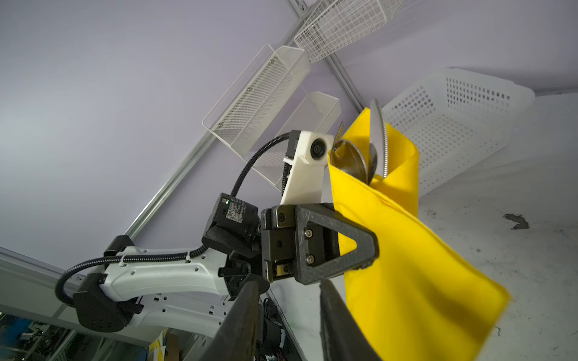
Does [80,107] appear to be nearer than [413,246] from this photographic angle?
No

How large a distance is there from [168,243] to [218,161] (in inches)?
11.42

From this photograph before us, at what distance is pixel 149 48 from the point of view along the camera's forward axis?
0.53 meters

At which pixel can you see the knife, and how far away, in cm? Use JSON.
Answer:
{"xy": [378, 137], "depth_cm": 14.8}

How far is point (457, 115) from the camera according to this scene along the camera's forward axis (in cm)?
51.3

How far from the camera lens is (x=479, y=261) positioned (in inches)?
13.34

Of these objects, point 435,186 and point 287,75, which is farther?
point 287,75

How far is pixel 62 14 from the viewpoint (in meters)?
0.46

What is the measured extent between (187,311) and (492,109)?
2.330 ft

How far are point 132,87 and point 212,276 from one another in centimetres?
52.1

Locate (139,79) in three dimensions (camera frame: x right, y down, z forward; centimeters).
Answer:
(-38.7, -23.6, 53.8)

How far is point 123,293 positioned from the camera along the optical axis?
0.30m

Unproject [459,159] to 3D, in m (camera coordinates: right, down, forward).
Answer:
(0.343, -0.028, 0.399)

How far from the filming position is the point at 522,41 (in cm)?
39.9

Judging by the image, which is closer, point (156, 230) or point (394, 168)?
point (394, 168)

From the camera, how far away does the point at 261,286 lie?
0.955 feet

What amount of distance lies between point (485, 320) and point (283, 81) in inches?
21.98

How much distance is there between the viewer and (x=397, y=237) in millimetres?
114

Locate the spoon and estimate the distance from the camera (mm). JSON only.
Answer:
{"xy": [350, 159], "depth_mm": 167}

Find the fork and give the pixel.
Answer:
[340, 129]
